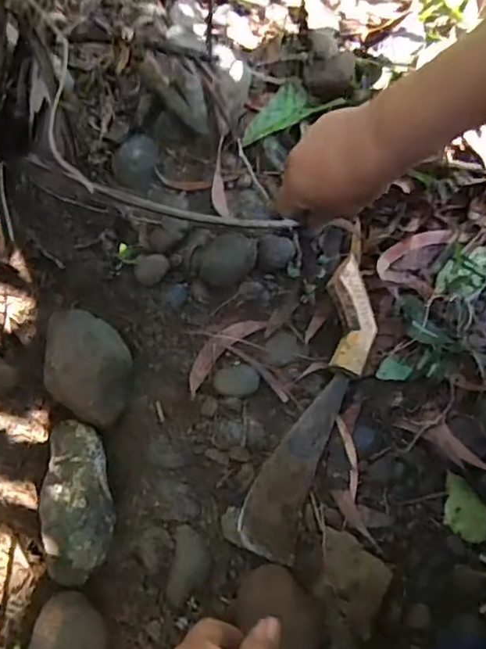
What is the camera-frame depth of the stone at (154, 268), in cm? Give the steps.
Edge pixels: (133, 267), (170, 267)
Actual size across the line of sight: about 3.8 cm
Apparent size = 170 - 133 = 37 px
Focal length: about 610 px
Distance from the camera = focal length * actual size / apparent size = 610 * 3.8 / 37 = 62.6 cm
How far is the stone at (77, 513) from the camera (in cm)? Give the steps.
Edge pixels: (76, 420), (76, 586)
Actual size across the line of sight: about 14.6 cm
Apparent size = 586 - 420 = 166 px
Distance from the camera = focal length * actual size / apparent size = 610 * 14.6 / 166 = 53.7 cm
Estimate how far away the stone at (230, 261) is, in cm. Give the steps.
Edge pixels: (195, 259), (256, 259)
Actual size across the line of sight: about 6.3 cm
Apparent size = 256 - 195 = 61 px
Distance from the camera = focal length * actual size / apparent size = 610 * 6.3 / 61 = 63.0 cm
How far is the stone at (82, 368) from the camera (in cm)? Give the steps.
Edge pixels: (89, 312), (89, 423)
Actual size across the line of sight: about 10.5 cm
Apparent size = 423 - 312 = 111 px
Distance from the camera = focal length * actual size / apparent size = 610 * 10.5 / 111 = 57.7 cm
